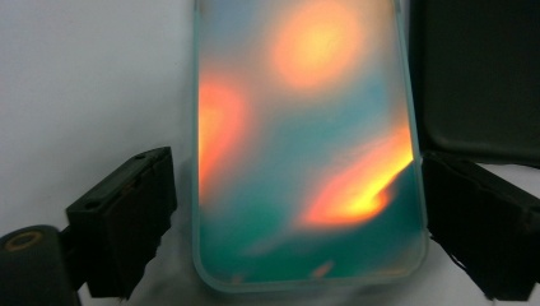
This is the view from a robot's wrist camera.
Question: how far away is the point at (x=438, y=246) from the camera in this shot
In meters, please.
Answer: ~0.095 m

Question: So which is further, the point at (x=102, y=120) or the point at (x=478, y=260)?
Answer: the point at (x=102, y=120)

Question: Can you tell how far the point at (x=297, y=129) is from the camera? In meters, please.
Answer: ~0.084 m

Question: How far is the point at (x=438, y=246) to the point at (x=269, y=35)? In meters, please.
Answer: ~0.093 m

